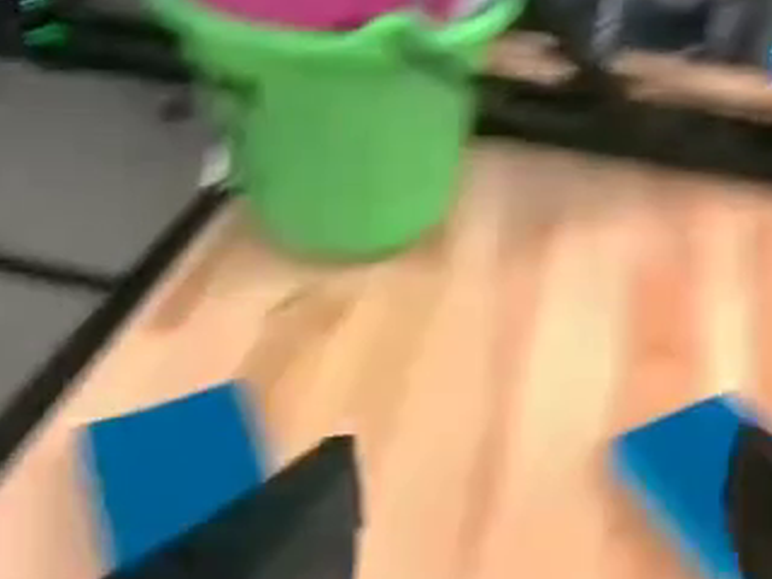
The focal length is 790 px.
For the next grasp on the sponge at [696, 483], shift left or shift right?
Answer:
right
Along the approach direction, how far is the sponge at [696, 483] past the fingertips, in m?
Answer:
0.18
